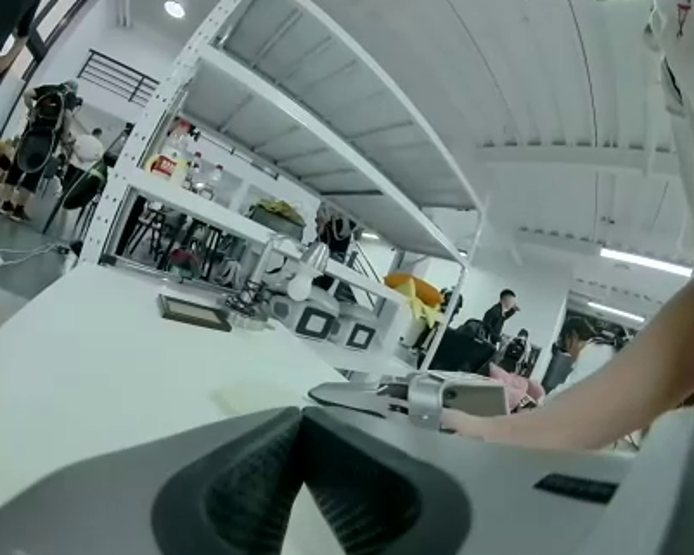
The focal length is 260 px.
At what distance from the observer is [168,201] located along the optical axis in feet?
1.867

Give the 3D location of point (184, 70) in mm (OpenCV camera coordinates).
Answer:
(-403, -554, 488)

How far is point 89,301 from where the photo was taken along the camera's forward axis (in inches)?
11.78

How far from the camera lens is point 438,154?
4.452 feet

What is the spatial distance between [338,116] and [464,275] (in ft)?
4.263

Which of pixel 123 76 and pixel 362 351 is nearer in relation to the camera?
pixel 362 351

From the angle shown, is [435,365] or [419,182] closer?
[419,182]

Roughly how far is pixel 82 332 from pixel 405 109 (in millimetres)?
1339

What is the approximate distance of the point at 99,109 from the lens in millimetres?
3337

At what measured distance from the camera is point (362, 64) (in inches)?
34.61

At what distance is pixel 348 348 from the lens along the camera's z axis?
4.707 feet

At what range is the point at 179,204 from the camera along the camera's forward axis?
587mm

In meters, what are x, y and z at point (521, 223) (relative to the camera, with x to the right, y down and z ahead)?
(2.713, -0.805, 3.737)

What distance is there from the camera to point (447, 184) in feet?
5.395

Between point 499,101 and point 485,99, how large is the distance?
11.7 cm

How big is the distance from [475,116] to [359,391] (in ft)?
9.036

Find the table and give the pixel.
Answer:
(42,370)

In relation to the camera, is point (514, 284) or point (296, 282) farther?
point (514, 284)
